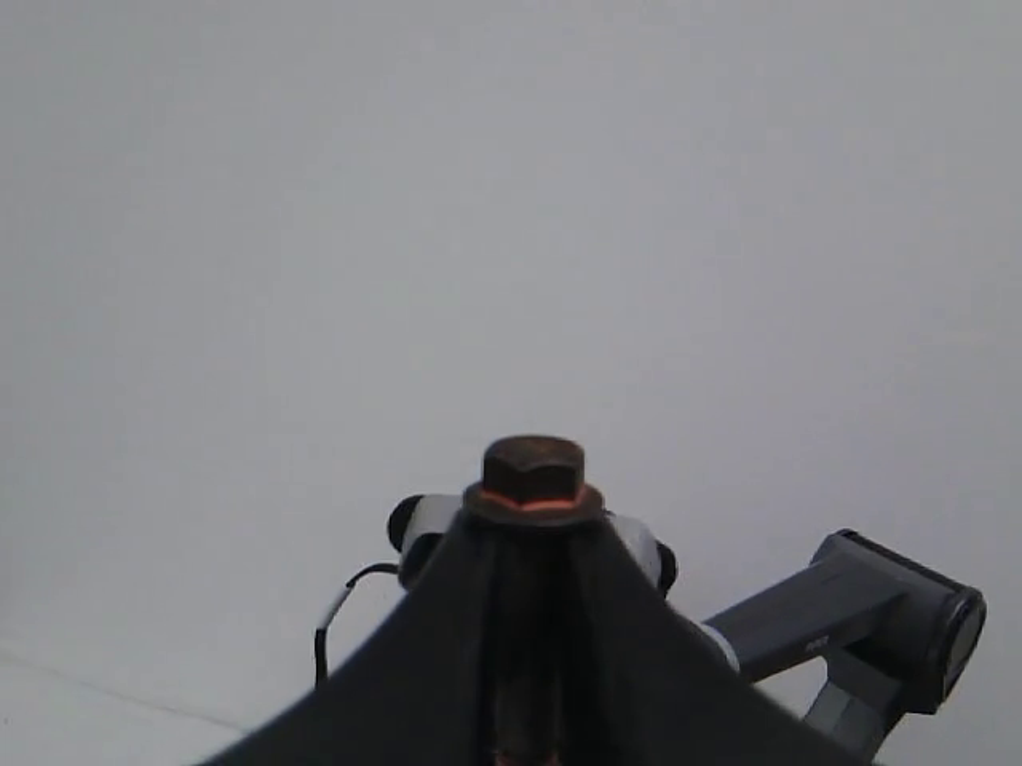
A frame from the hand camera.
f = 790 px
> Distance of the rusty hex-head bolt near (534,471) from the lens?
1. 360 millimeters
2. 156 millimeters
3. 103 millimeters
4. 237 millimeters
3
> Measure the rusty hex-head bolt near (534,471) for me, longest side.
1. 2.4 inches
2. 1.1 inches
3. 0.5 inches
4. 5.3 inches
3
